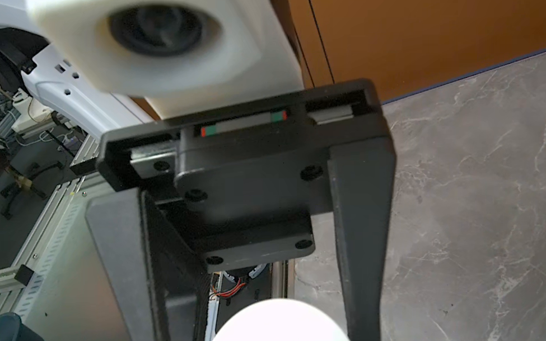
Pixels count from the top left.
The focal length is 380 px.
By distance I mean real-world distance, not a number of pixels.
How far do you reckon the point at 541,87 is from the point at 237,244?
549 millimetres
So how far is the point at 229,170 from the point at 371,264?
52 millimetres
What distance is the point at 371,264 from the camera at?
103 millimetres
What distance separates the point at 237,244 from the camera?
154 millimetres
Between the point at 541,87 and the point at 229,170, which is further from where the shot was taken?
the point at 541,87
